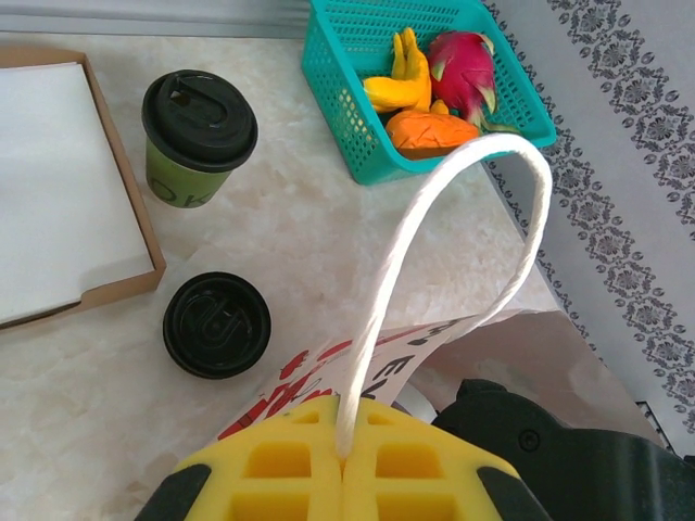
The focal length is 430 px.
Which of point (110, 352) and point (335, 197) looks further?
point (335, 197)

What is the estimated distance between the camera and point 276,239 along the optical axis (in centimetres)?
45.8

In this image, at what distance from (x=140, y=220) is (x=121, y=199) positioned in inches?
1.04

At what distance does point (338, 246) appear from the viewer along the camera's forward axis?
49.4 centimetres

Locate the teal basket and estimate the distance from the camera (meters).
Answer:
(358, 121), 0.480 meters

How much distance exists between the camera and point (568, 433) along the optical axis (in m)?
0.11

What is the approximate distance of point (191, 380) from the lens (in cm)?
36.7

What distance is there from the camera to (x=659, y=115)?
22.15 inches

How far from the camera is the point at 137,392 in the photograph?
1.130 ft

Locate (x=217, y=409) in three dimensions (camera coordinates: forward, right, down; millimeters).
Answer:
(369, -106, 126)

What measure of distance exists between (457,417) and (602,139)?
0.64 meters

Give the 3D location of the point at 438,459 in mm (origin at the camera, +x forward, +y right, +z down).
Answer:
(68, 16, 31)

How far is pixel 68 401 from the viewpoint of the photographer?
1.050 feet

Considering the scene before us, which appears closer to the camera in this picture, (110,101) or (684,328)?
(110,101)

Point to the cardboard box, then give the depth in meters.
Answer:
[134, 185], 0.354 meters

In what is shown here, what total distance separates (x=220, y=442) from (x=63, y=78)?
407 mm

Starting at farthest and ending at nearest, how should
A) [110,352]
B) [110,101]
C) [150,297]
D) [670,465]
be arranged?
[110,101] → [150,297] → [110,352] → [670,465]

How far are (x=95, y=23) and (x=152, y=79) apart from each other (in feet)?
0.28

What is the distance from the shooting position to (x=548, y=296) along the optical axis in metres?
0.65
